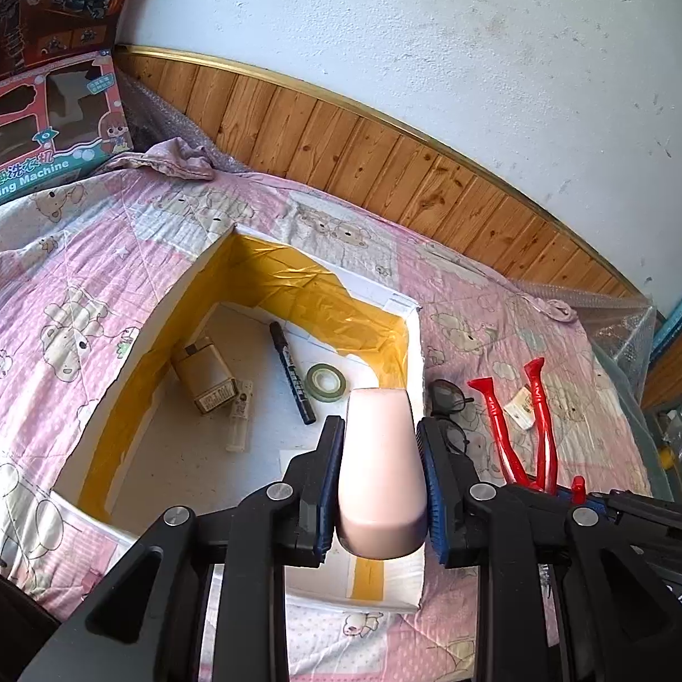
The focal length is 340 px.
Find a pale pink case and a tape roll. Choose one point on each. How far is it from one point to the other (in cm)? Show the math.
Pale pink case: at (381, 461), depth ≈ 8.8 cm
Tape roll: at (327, 381), depth ≈ 39.9 cm
Difference across the image ≈ 6.5 cm
Depth difference = 39.9 - 8.8 = 31.1 cm
Total distance = √(difference across the image² + depth difference²) = √(6.5² + 31.1²) = 31.8 cm
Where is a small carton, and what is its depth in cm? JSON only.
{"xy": [207, 375], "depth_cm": 27.8}
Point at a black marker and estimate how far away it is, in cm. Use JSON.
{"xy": [293, 370], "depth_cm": 37.4}
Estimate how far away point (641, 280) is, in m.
0.87
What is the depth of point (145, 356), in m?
0.22
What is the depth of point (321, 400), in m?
0.38
